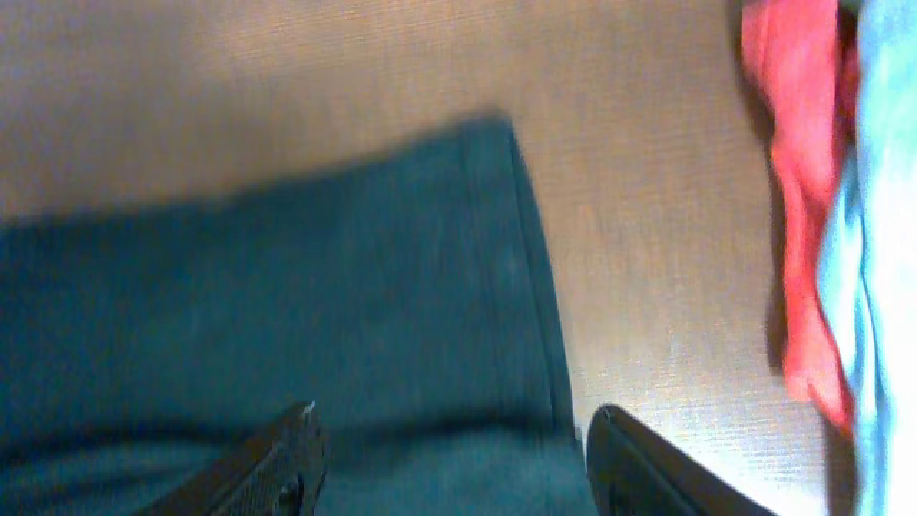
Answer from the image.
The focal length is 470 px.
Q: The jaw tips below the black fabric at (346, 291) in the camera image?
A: yes
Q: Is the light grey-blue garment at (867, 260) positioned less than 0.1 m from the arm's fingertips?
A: no
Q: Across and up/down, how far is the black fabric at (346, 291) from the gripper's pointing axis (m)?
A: left 0.057 and down 0.046
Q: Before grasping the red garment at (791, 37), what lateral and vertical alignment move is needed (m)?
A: right 0.159 and up 0.075
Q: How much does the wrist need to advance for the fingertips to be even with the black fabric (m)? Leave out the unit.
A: 0.140
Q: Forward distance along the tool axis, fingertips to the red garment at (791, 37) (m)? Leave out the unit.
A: 0.172
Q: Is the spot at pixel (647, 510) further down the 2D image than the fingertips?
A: yes
